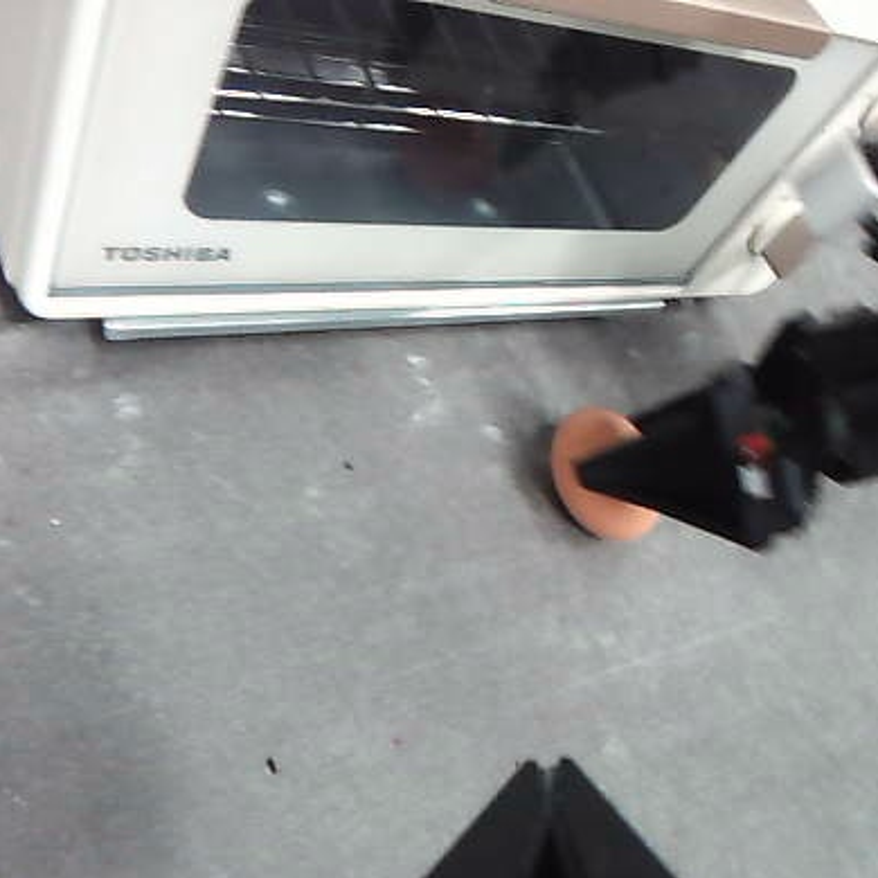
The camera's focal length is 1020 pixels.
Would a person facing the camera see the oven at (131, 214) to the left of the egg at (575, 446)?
no

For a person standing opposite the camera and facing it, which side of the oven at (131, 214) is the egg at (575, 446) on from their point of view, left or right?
left

